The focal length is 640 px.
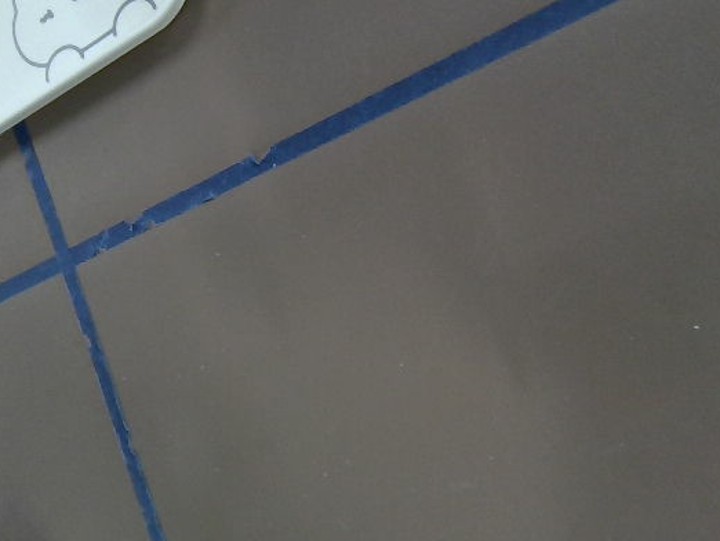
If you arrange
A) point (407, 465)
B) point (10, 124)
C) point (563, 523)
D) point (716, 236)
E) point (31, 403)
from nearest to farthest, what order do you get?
point (716, 236)
point (563, 523)
point (407, 465)
point (10, 124)
point (31, 403)

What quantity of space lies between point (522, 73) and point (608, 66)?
31 millimetres

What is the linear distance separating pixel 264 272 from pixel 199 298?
3.9 cm

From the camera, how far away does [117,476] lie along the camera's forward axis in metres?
0.344

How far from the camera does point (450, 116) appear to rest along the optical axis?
0.828 ft

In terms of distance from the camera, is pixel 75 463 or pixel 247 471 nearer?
pixel 247 471

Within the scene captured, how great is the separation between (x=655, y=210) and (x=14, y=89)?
1.051 feet

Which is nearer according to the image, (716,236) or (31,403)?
(716,236)

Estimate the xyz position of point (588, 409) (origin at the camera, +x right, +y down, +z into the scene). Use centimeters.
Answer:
(8.7, 5.3, 24.3)

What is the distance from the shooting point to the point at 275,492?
0.998 feet

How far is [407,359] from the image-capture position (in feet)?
0.887

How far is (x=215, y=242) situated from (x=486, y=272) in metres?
0.129

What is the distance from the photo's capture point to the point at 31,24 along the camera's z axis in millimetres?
333

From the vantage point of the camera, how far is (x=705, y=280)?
0.222m

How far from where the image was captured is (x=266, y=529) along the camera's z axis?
0.308m

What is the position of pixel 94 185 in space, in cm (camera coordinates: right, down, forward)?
(-13.5, -4.3, 32.9)

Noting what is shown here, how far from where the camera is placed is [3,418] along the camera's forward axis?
0.375 meters

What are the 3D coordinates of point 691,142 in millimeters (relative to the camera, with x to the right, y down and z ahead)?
(116, -45, 219)

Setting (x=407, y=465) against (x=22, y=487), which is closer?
(x=407, y=465)

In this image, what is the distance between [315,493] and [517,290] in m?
0.134

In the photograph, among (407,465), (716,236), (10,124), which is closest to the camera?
(716,236)

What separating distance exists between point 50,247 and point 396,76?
0.694ft

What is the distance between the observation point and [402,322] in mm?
270
